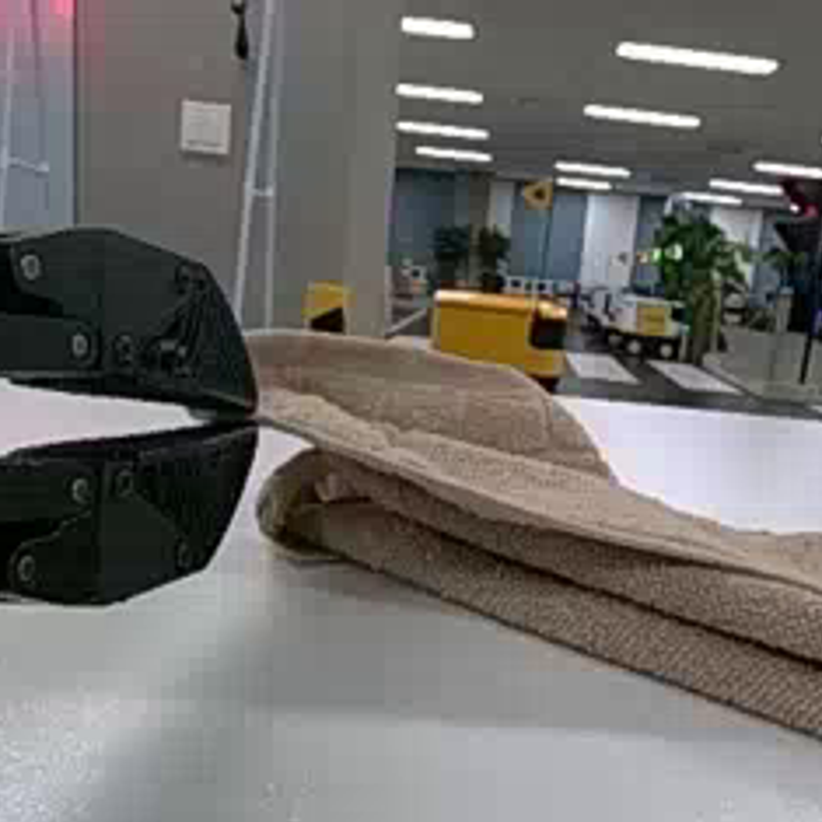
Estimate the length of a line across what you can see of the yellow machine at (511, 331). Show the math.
Physical size ≈ 70.7 cm
Opposite edges: (436, 305), (562, 350)
Size in pixels = √((562 - 436)² + (350 - 305)²) = 134 px
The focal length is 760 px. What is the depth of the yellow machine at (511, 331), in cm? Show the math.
Distance = focal length × physical size / size in pixels = 760 × 70.7 / 134 = 401.0 cm
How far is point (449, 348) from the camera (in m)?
4.072
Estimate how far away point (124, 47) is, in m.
1.879
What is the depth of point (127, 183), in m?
1.945
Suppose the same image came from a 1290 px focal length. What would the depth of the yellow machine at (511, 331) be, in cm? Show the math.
Distance = focal length × physical size / size in pixels = 1290 × 70.7 / 134 = 680.6 cm
